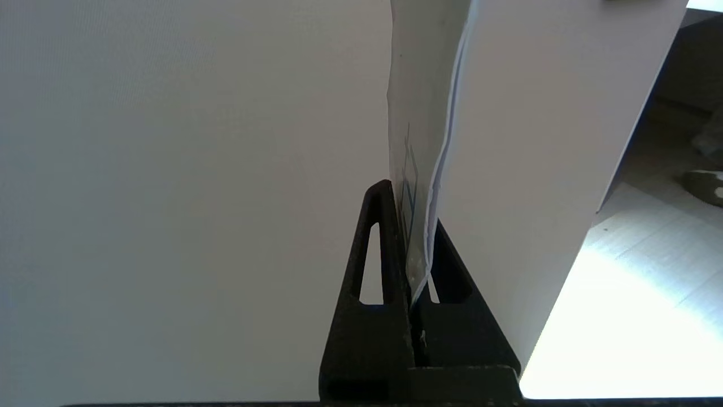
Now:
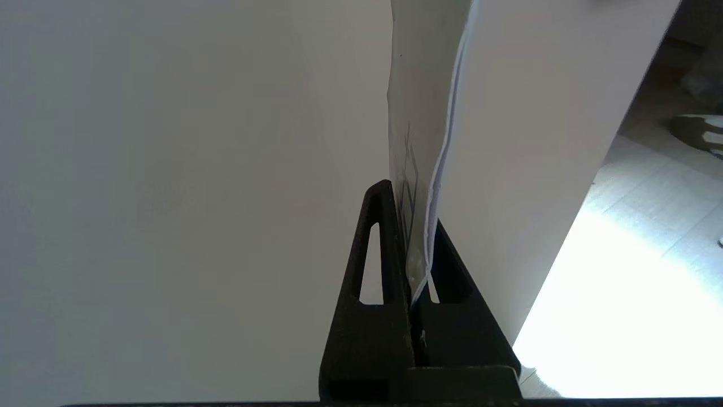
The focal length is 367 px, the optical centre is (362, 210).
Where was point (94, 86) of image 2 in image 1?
[191, 26]
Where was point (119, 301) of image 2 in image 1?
[161, 245]
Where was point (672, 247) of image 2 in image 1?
[687, 297]
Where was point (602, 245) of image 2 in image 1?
[615, 289]
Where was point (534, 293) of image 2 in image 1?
[545, 315]
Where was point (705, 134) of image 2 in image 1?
[717, 190]
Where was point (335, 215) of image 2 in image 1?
[366, 186]
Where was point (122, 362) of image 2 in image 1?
[148, 317]
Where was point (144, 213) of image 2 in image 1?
[203, 154]
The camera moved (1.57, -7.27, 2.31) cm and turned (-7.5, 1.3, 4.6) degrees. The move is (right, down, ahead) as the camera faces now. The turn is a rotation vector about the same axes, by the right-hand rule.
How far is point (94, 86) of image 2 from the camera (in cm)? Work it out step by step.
Match in image 1: (191, 26)
Lens distortion: small
Without the rotation = (191, 26) rotated by (7.5, -1.3, -4.6) degrees = (149, -25)
Shift in y = -25 - 86 = -111 px
Pixels from centre = -25 - 210 = -235 px
Depth = (focal length * move down - pixels from centre * move ahead) / shift = (367 * (-7.27) - (-235) * 2.31) / (-111) = (-2668.09 - (-542.85)) / (-111) = -2125.24 / (-111) = 19.1 cm
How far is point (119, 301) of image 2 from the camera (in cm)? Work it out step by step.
Match in image 1: (161, 245)
Lens distortion: small
Without the rotation = (161, 245) rotated by (7.5, -1.3, -4.6) degrees = (153, 213)
Shift in y = 213 - 301 = -88 px
Pixels from centre = 213 - 210 = 3 px
Depth = (focal length * move down - pixels from centre * move ahead) / shift = (367 * (-7.27) - 3 * 2.31) / (-88) = (-2668.09 - 6.93) / (-88) = -2675.02 / (-88) = 30.4 cm
